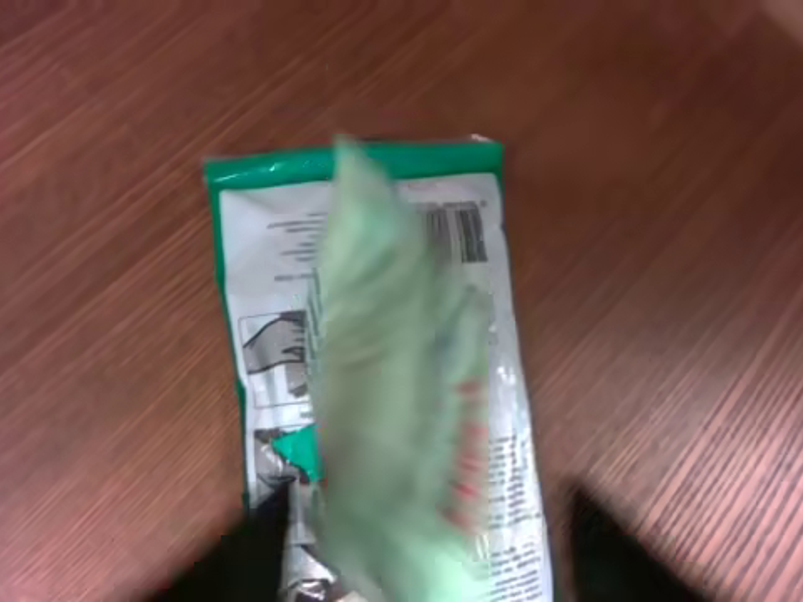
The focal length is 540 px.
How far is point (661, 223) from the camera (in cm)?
29.2
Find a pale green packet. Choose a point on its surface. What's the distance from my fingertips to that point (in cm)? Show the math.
Where the fingertips would meet: pixel (428, 499), depth: about 9.5 cm
Pale green packet: pixel (398, 318), depth: about 22.6 cm
Ahead = object depth - fingertip depth = 22.6 - 9.5 = 13.1 cm
Right of the fingertips: about -1.2 cm
Down from the fingertips: about -2.7 cm
Distance = sqrt(ahead^2 + right^2 + down^2) = sqrt(13.1^2 + (-1.2)^2 + (-2.7)^2) = 13.4 cm
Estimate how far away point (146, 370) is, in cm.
23.5
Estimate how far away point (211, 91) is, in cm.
26.2
